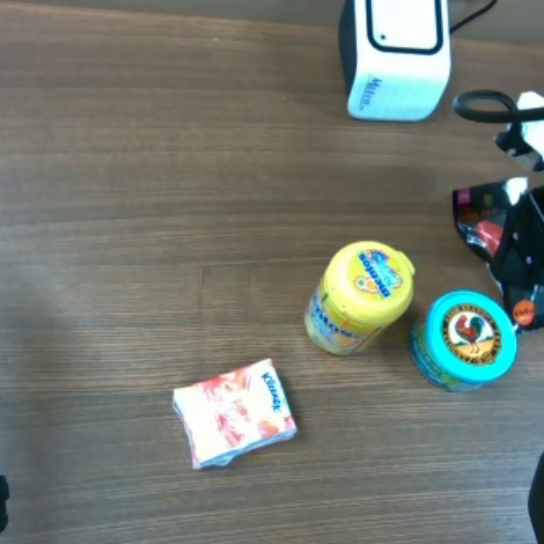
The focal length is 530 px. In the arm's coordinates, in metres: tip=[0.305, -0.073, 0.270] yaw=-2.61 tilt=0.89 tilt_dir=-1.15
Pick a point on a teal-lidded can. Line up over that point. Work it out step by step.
Teal-lidded can: at (465, 339)
Going straight down, the gripper lands at: (205, 519)
Error right in the picture ≈ 0.185 m
Error up in the picture ≈ 0.125 m
Picture right, in the arm's axes = (cos(yaw), sin(yaw)) = (cos(-2.61), sin(-2.61)) = (-0.862, -0.507)
Picture up, in the arm's axes = (-sin(yaw), cos(yaw)) = (0.507, -0.862)
Move = error right * picture right + error up * picture up = 0.185 * (-0.862, -0.507) + 0.125 * (0.507, -0.862) = (-0.096, -0.202) m
Goal = tip + move = (0.305, -0.073) + (-0.096, -0.202) = (0.209, -0.275) m
Distance to move = sqrt((-0.096)^2 + (-0.202)^2) = 0.224 m
Already lined up (within 0.02 m)? 0.224 >= 0.02, so no
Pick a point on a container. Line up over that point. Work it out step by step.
Container: at (362, 293)
Going straight down, the gripper lands at: (205, 519)
Error right in the picture ≈ 0.087 m
Error up in the picture ≈ 0.129 m
Picture right, in the arm's axes = (cos(yaw), sin(yaw)) = (cos(-2.61), sin(-2.61)) = (-0.862, -0.507)
Picture up, in the arm's axes = (-sin(yaw), cos(yaw)) = (0.507, -0.862)
Move = error right * picture right + error up * picture up = 0.087 * (-0.862, -0.507) + 0.129 * (0.507, -0.862) = (-0.010, -0.155) m
Goal = tip + move = (0.305, -0.073) + (-0.010, -0.155) = (0.295, -0.228) m
Distance to move = sqrt((-0.010)^2 + (-0.155)^2) = 0.155 m
Already lined up (within 0.02 m)? 0.155 >= 0.02, so no
